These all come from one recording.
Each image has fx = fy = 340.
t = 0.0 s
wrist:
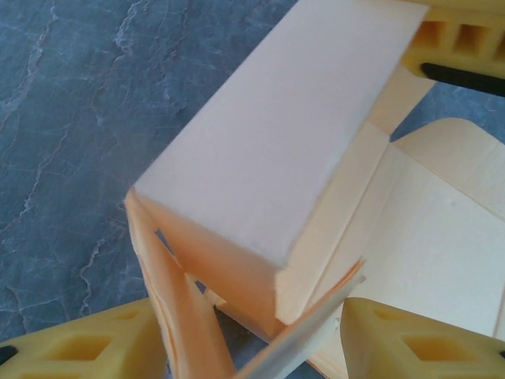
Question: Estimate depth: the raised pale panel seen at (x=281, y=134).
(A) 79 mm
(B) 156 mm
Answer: (A) 79 mm

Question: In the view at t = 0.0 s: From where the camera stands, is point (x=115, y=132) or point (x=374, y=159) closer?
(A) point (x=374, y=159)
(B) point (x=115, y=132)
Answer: (B) point (x=115, y=132)

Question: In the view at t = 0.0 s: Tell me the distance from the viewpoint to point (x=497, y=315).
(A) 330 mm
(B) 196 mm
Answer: (B) 196 mm

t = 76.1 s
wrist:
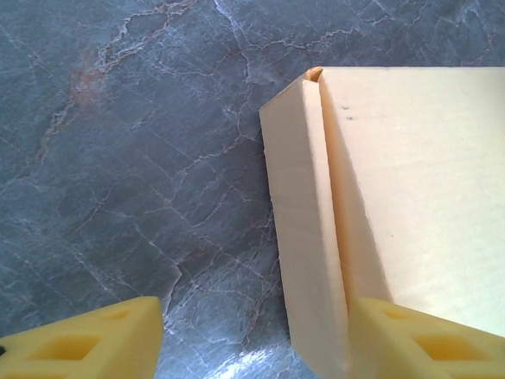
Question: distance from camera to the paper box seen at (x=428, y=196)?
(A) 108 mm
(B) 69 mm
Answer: (A) 108 mm

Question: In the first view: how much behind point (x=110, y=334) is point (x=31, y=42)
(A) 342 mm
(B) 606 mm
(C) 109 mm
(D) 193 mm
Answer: (C) 109 mm

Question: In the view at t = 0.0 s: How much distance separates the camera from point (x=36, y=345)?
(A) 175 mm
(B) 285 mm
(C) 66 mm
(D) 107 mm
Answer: (C) 66 mm

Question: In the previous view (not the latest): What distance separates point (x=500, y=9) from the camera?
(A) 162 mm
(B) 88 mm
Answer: (B) 88 mm

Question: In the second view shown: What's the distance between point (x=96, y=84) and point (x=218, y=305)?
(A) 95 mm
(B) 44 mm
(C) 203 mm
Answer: (A) 95 mm

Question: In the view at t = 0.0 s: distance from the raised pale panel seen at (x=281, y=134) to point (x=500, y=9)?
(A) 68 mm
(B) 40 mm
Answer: (A) 68 mm

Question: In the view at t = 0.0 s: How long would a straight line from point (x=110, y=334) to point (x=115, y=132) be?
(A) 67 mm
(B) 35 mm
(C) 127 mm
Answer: (C) 127 mm

